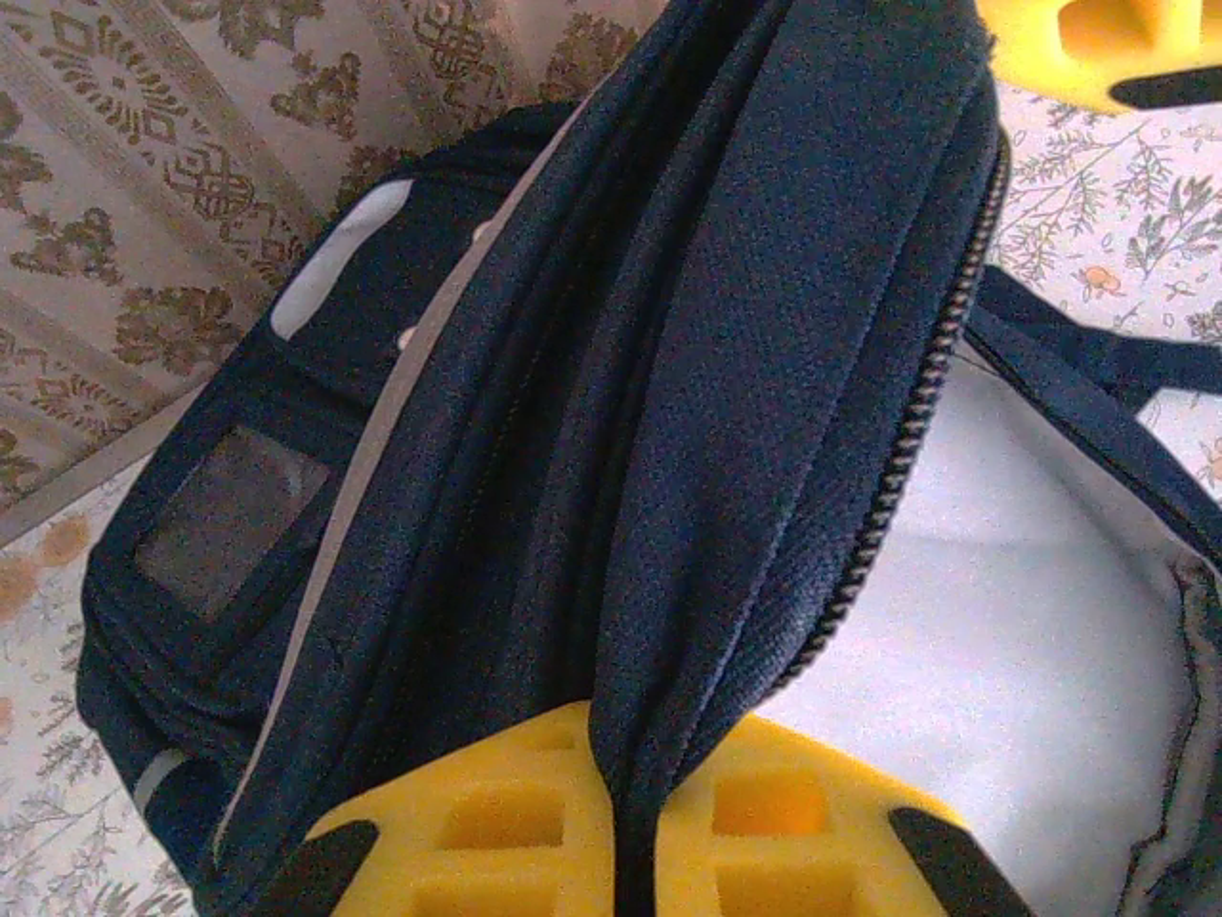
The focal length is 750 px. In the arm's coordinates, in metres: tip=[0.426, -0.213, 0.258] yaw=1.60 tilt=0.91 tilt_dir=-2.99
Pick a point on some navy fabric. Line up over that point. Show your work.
Navy fabric: pixel (1131, 367)
Spot straight below the gripper: (631, 732)
Error right in the image ≈ 0.199 m
Error up in the image ≈ 0.172 m
Image right, in the arm's axes = (cos(yaw), sin(yaw)) = (cos(1.60), sin(1.60)) = (-0.029, 1.000)
Image up, in the arm's axes = (-sin(yaw), cos(yaw)) = (-1.000, -0.029)
Move = error right * image right + error up * image up = 0.199 * (-0.029, 1.000) + 0.172 * (-1.000, -0.029) = (-0.178, 0.194) m
Goal = tip + move = (0.426, -0.213) + (-0.178, 0.194) = (0.248, -0.019) m
Distance to move = sqrt((-0.178)^2 + 0.194^2) = 0.263 m
Lined up already (within 0.02 m)? 0.263 >= 0.02, so no
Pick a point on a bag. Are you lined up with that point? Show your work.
Bag: pixel (634, 463)
Spot straight below the gripper: (631, 732)
Error right in the image ≈ 0.006 m
Error up in the image ≈ 0.023 m
Image right, in the arm's axes = (cos(yaw), sin(yaw)) = (cos(1.60), sin(1.60)) = (-0.029, 1.000)
Image up, in the arm's axes = (-sin(yaw), cos(yaw)) = (-1.000, -0.029)
Move = error right * image right + error up * image up = 0.006 * (-0.029, 1.000) + 0.023 * (-1.000, -0.029) = (-0.023, 0.005) m
Goal = tip + move = (0.426, -0.213) + (-0.023, 0.005) = (0.403, -0.208) m
Distance to move = sqrt((-0.023)^2 + 0.005^2) = 0.024 m
Lined up (within 0.02 m)? 0.024 >= 0.02, so no
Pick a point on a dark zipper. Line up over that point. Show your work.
Dark zipper: pixel (951, 316)
Spot straight below the gripper: (631, 732)
Error right in the image ≈ 0.035 m
Error up in the image ≈ 0.028 m
Image right, in the arm's axes = (cos(yaw), sin(yaw)) = (cos(1.60), sin(1.60)) = (-0.029, 1.000)
Image up, in the arm's axes = (-sin(yaw), cos(yaw)) = (-1.000, -0.029)
Move = error right * image right + error up * image up = 0.035 * (-0.029, 1.000) + 0.028 * (-1.000, -0.029) = (-0.029, 0.034) m
Goal = tip + move = (0.426, -0.213) + (-0.029, 0.034) = (0.397, -0.179) m
Distance to move = sqrt((-0.029)^2 + 0.034^2) = 0.045 m
Lined up already (within 0.02 m)? 0.045 >= 0.02, so no
